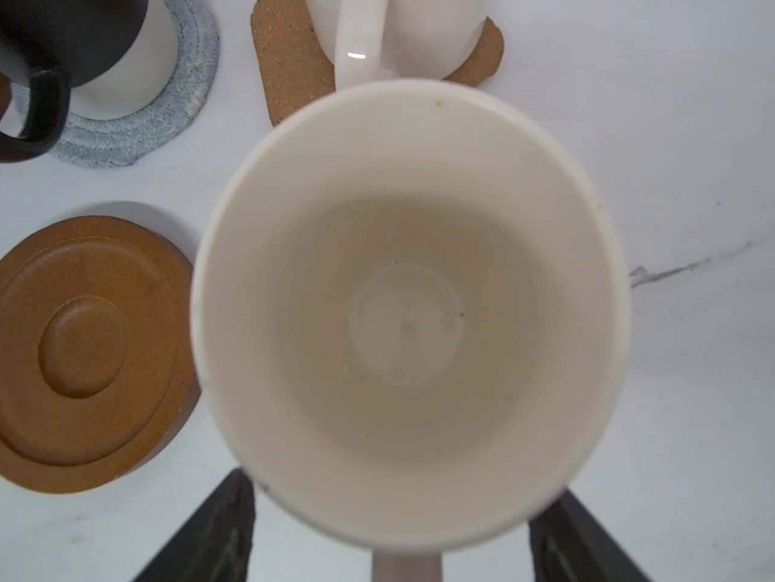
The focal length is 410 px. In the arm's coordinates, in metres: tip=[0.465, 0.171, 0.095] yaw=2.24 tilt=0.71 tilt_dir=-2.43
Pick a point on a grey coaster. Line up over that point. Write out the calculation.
Grey coaster: at (112, 142)
Spot straight below the gripper: (391, 496)
Gap right in the image ~ -0.137 m
Gap up in the image ~ 0.125 m
Image right, in the arm's axes = (cos(yaw), sin(yaw)) = (cos(2.24), sin(2.24)) = (-0.620, 0.784)
Image up, in the arm's axes = (-sin(yaw), cos(yaw)) = (-0.784, -0.620)
Move = gap right * image right + gap up * image up = -0.137 * (-0.620, 0.784) + 0.125 * (-0.784, -0.620) = (-0.013, -0.185) m
New position = tip + move = (0.465, 0.171) + (-0.013, -0.185) = (0.452, -0.014) m
Length of the move = sqrt((-0.013)**2 + (-0.185)**2) = 0.185 m
Lined up already (within 0.02 m)? 0.185 >= 0.02, so no
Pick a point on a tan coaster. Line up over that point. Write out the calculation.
Tan coaster: at (75, 370)
Spot straight below the gripper: (391, 496)
Gap right in the image ~ -0.139 m
Gap up in the image ~ 0.026 m
Image right, in the arm's axes = (cos(yaw), sin(yaw)) = (cos(2.24), sin(2.24)) = (-0.620, 0.784)
Image up, in the arm's axes = (-sin(yaw), cos(yaw)) = (-0.784, -0.620)
Move = gap right * image right + gap up * image up = -0.139 * (-0.620, 0.784) + 0.026 * (-0.784, -0.620) = (0.066, -0.125) m
New position = tip + move = (0.465, 0.171) + (0.066, -0.125) = (0.531, 0.046) m
Length of the move = sqrt(0.066**2 + (-0.125)**2) = 0.141 m
Lined up already (within 0.02 m)? 0.141 >= 0.02, so no
